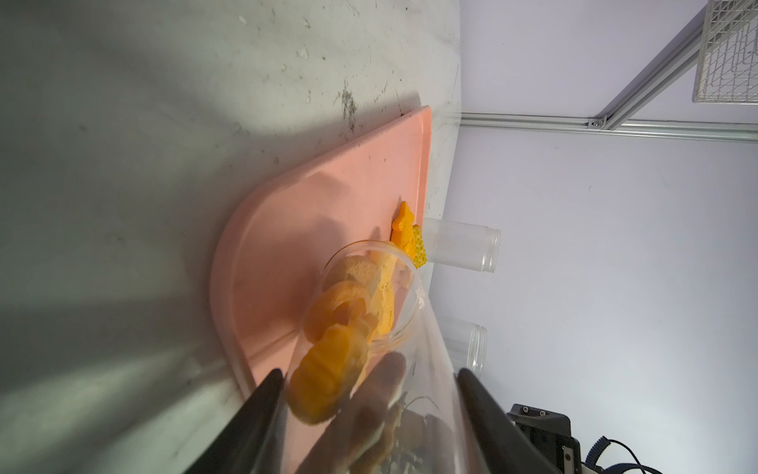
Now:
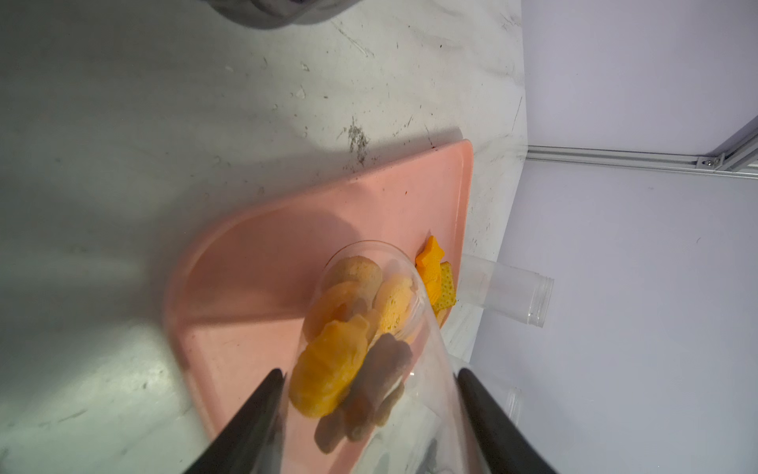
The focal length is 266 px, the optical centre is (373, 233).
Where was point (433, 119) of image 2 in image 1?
[401, 85]
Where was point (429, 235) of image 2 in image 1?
[400, 200]
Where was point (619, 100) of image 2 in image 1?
[535, 69]
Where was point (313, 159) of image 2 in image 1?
[316, 126]
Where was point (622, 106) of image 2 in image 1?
[537, 75]
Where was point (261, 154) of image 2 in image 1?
[274, 120]
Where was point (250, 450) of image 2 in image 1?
on the gripper
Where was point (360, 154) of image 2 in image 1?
[351, 121]
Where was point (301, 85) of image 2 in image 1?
[304, 44]
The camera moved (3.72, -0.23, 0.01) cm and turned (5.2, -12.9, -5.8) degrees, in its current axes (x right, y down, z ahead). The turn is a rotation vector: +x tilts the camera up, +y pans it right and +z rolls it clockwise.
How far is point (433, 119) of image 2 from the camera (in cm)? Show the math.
Same point in image 1: (401, 85)
Lens distortion: small, but non-square pixels can throw off triangulation
Depth by eye ~ 23.5 cm
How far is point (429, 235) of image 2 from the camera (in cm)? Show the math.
Same point in image 1: (400, 200)
Lens distortion: small
With the camera's turn undone = (400, 200) rotated by (-5.2, 12.9, 5.8) degrees = (465, 229)
Disparity in x = 465 - 429 = 36 px
Pixels from centre = 465 - 373 = 92 px
Depth = (focal length * move right - pixels from centre * move ahead) / disparity = (266 * 3.72 - 92 * 0.01) / 36 = (989.52 - 0.92) / 36 = 988.6 / 36 = 27.5 cm
